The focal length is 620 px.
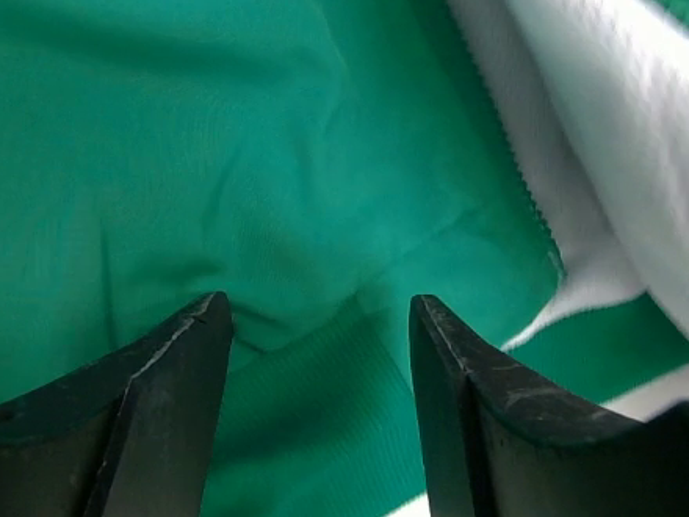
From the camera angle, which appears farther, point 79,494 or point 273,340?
point 273,340

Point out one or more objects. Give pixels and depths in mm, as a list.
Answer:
- zipper teeth (476, 75): 163 mm

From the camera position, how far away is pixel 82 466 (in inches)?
2.71

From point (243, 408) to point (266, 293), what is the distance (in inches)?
1.32

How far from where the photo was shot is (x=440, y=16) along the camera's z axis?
0.15m

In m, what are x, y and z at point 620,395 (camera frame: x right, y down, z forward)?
(0.091, 0.045, 0.203)

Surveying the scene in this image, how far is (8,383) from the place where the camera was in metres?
0.14

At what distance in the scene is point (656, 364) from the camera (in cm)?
20.4

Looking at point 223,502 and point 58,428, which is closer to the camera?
point 58,428

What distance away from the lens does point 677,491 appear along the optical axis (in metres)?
0.04

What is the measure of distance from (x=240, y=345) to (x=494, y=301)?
7.3cm

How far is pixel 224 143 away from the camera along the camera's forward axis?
14.1 centimetres

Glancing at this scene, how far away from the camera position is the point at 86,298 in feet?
0.46

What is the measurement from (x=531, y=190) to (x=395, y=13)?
6.3 centimetres

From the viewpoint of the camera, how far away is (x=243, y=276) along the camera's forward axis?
0.492 ft

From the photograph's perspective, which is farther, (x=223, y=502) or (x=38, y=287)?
(x=223, y=502)

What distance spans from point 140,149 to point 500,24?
0.302 ft

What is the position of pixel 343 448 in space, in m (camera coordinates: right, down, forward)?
(0.000, 0.052, 0.170)
